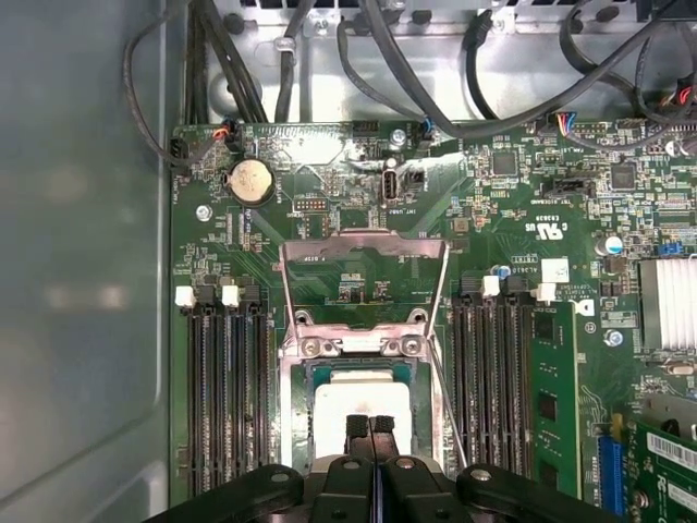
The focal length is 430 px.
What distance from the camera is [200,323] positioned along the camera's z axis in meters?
0.200

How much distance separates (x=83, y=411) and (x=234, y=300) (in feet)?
0.228

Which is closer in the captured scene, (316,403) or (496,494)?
(496,494)

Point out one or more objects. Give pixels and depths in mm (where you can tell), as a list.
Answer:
- green circuit board (512, 217): 208 mm
- small square pale-metal cpu (366, 394): 194 mm
- thin silvery hinged cpu cover (366, 245)

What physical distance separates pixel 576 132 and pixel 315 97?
0.133 m

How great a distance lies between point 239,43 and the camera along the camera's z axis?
0.231 metres

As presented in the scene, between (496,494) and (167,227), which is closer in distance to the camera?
(496,494)

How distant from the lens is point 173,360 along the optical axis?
0.202m

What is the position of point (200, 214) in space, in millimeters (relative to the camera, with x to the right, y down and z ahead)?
(-69, -25, 206)

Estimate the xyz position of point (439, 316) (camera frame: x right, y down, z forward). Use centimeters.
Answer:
(4.4, 2.4, 20.5)

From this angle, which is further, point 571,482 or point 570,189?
point 570,189

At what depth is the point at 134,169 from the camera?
7.02 inches

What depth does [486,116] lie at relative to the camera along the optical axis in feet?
0.714

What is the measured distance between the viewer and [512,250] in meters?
0.207

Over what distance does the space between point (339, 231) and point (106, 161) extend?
0.324 feet

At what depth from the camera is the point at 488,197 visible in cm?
20.9

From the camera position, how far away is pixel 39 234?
12.0cm

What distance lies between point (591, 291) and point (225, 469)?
192mm
